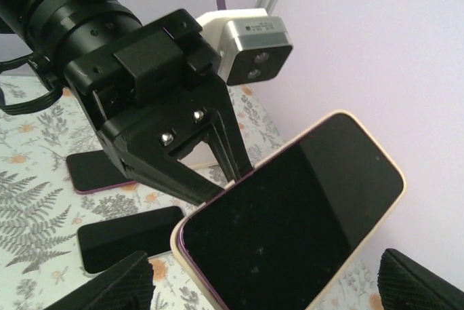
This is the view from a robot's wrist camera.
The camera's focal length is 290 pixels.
1. Is the gripper more to the left than the purple phone near (97, 176) is? Return a boolean.
false
2. distance from fingertips to the beige case near (190, 268)? Use a full sentence.
From the end effector fingertips to the beige case near (190, 268) it is 5.1 cm.
3. Give the along-axis distance from the fingertip plane to the purple phone near (97, 176). Use a full sentence.
Ignoring sideways offset, the purple phone near (97, 176) is ahead of the fingertips along the gripper's pointing direction by 30.9 cm.
